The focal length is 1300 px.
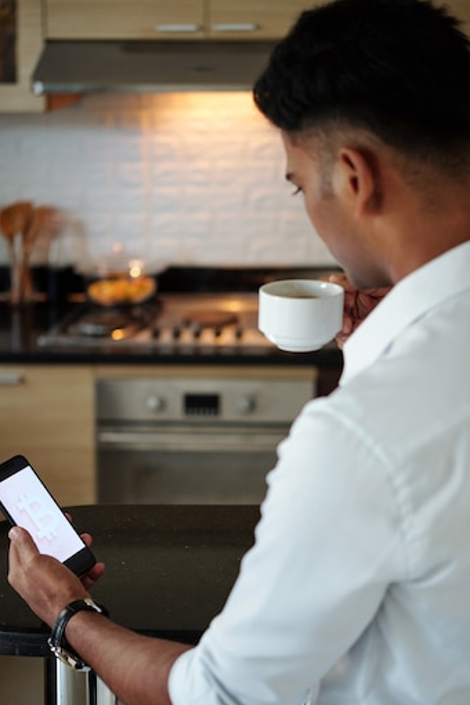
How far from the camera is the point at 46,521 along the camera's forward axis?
65.8 inches

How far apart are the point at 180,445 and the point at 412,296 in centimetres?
257

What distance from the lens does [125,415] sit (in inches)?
145

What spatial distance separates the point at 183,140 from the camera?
165 inches

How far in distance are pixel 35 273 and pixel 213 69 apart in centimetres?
101

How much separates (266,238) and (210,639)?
3.17 m

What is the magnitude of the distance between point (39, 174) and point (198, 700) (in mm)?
3266

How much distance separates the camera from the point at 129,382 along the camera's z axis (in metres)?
3.66

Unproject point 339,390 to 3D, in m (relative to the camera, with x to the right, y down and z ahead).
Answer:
(0.09, 0.03, 1.08)

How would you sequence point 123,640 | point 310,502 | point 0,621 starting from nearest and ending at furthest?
point 310,502 < point 123,640 < point 0,621

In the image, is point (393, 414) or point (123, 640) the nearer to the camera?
point (393, 414)

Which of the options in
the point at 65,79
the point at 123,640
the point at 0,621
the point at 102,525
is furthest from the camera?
the point at 65,79

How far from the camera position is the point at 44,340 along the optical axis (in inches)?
145

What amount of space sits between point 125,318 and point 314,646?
2.88 meters

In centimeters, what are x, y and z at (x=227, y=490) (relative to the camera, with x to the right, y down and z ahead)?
(-2, 40, 381)

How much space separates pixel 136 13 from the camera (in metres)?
3.75

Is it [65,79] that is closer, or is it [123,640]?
[123,640]

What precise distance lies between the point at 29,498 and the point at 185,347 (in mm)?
2005

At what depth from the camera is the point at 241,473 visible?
379 centimetres

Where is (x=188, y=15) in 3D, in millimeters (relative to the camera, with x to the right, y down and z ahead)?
(-132, -960, 3745)

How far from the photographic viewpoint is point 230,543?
73.1 inches

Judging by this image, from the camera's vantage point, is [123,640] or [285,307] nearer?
[123,640]

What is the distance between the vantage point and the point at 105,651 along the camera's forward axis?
134 cm
